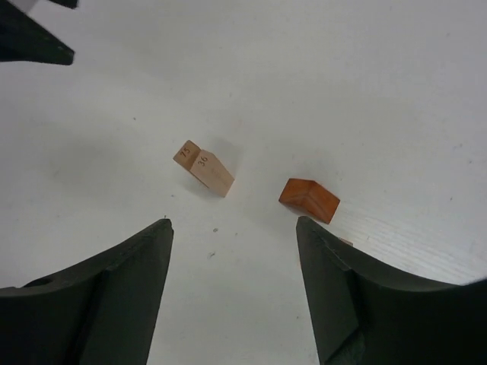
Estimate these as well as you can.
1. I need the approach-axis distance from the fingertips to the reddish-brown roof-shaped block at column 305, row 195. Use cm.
about 10.0 centimeters
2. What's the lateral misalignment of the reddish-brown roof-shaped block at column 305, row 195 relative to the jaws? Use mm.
right: 65 millimeters
